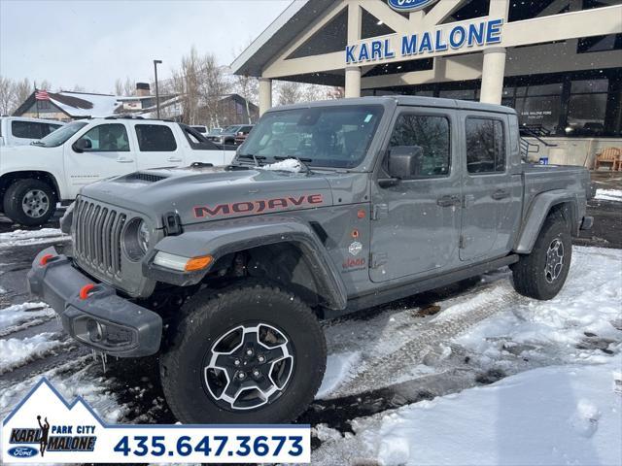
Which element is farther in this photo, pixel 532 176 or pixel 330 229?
pixel 532 176

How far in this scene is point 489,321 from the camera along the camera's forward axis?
14.5 ft

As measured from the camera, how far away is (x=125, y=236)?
2627 mm

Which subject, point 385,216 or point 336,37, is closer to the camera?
point 385,216

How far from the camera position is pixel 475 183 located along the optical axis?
3.98 meters

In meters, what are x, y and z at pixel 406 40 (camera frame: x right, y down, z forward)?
(3.35, -6.74, 16.52)

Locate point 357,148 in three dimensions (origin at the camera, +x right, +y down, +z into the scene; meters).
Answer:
(0.33, -0.60, 3.34)

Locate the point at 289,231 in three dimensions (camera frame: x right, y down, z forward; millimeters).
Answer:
(-121, -8, 2619)

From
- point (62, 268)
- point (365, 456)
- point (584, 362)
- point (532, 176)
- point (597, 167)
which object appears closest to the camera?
point (365, 456)

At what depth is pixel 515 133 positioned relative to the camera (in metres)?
4.52

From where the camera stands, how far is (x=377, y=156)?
3250 mm

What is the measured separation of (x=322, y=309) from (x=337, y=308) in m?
0.26

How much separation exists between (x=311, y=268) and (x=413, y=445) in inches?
44.6

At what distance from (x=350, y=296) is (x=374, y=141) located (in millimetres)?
1090

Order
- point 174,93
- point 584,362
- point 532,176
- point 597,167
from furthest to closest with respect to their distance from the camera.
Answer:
point 174,93 → point 597,167 → point 532,176 → point 584,362

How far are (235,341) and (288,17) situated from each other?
18717 millimetres

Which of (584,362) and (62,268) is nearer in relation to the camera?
(62,268)

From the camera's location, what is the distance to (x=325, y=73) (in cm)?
2292

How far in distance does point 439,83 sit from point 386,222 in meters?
20.8

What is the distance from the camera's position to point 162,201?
2553 millimetres

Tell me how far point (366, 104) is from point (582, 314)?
9.93 ft

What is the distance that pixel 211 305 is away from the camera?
247cm

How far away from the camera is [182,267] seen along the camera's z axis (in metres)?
2.32
